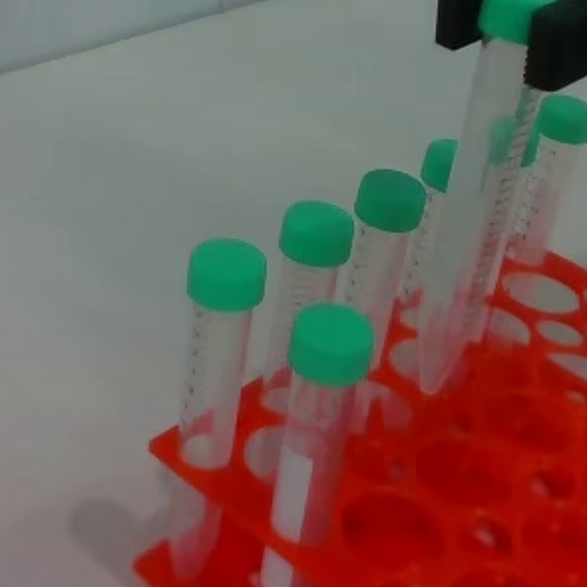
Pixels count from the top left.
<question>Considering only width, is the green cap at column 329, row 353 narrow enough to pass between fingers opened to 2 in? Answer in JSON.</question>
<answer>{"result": true}</answer>
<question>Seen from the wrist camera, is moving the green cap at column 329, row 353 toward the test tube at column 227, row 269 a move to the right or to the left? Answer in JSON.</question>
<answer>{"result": "left"}</answer>
